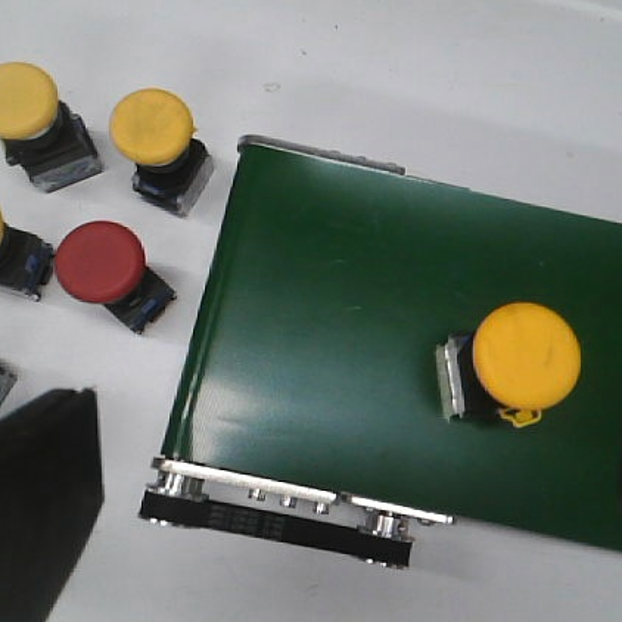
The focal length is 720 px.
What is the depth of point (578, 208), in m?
0.42
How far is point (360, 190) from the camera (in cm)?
34.3
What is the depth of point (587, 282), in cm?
34.0
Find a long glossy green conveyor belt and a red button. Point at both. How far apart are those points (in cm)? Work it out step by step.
Long glossy green conveyor belt: pixel (347, 268), depth ≈ 33.4 cm
Red button: pixel (98, 260), depth ≈ 31.8 cm
Gap across the image ≈ 10.9 cm
Depth gap = 33.4 - 31.8 = 1.6 cm
Straight-line distance = √(gap across the image² + depth gap²) = √(10.9² + 1.6²) = 11.0 cm
